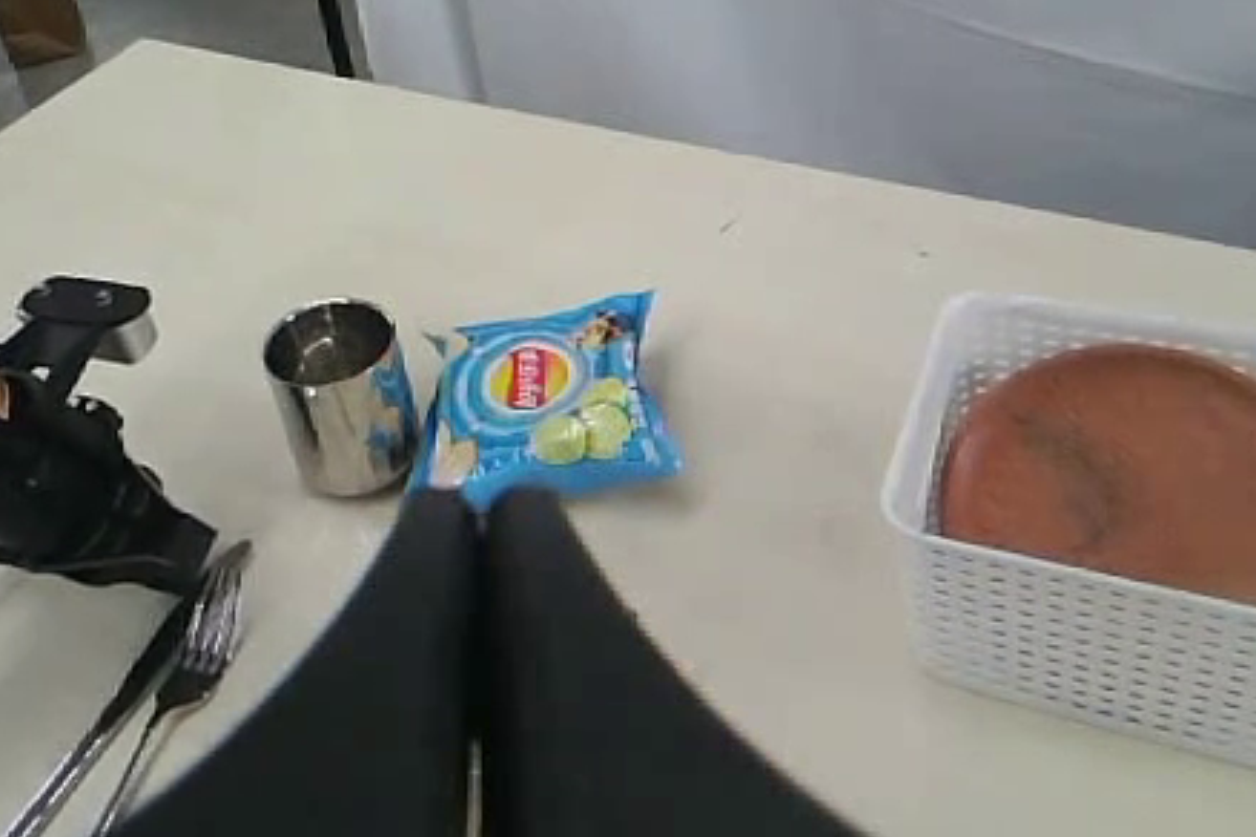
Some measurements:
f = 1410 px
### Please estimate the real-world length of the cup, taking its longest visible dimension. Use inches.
3.9

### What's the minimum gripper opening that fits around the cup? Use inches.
2.6

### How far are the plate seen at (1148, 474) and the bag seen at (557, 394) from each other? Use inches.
9.9

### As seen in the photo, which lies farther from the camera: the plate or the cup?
cup

